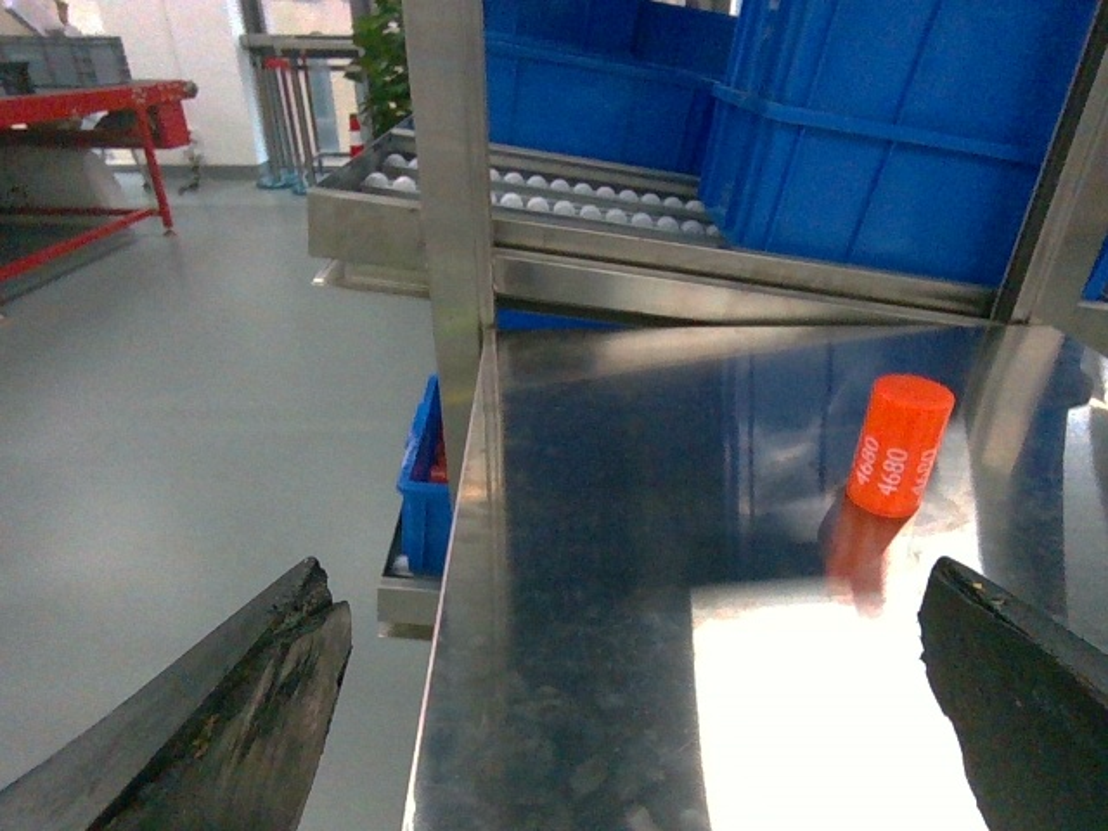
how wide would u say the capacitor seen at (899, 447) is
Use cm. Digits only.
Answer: 4.6
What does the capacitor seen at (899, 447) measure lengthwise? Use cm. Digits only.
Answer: 9.4
